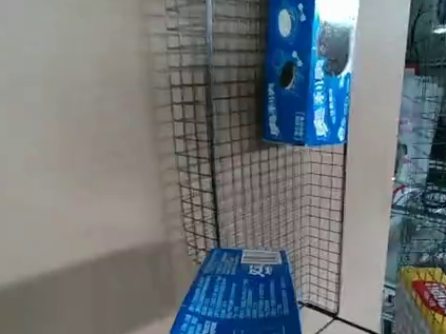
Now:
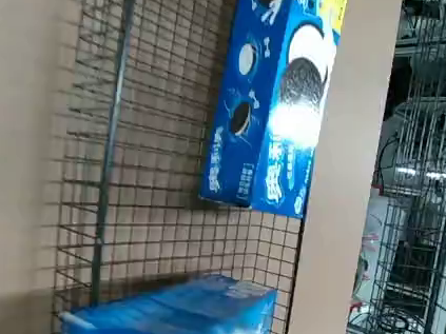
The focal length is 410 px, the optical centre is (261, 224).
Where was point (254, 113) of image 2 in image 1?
[298, 70]
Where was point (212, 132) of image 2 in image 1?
[265, 86]
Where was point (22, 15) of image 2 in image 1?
[129, 44]
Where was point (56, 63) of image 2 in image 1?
[154, 70]
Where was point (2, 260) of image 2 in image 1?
[150, 215]
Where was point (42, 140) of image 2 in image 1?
[157, 129]
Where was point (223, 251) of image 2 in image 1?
[285, 176]
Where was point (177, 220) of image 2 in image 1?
[250, 160]
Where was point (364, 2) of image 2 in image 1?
out of view
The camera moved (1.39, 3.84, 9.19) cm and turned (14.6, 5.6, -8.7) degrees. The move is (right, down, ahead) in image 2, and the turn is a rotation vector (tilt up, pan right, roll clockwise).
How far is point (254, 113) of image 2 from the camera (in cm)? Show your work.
In image 1: (298, 70)
Lens distortion: small
Corrected for the turn = (298, 70) rotated by (-14.6, -5.6, 8.7) degrees = (271, 185)
Shift in y = 185 − 113 = 72 px
Pixels from centre = 185 − 224 = -39 px
Depth = (focal length × move down − pixels from centre × move ahead) / shift = (410 × 3.84 − (-39) × 9.19) / 72 = (1574.4 − (-358.41)) / 72 = 1932.81 / 72 = 26.8 cm
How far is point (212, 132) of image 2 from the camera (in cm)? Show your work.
In image 1: (265, 86)
Lens distortion: small
Corrected for the turn = (265, 86) rotated by (-14.6, -5.6, 8.7) degrees = (238, 194)
Shift in y = 194 − 132 = 62 px
Pixels from centre = 194 − 224 = -30 px
Depth = (focal length × move down − pixels from centre × move ahead) / shift = (410 × 3.84 − (-30) × 9.19) / 62 = (1574.4 − (-275.7)) / 62 = 1850.1 / 62 = 29.8 cm
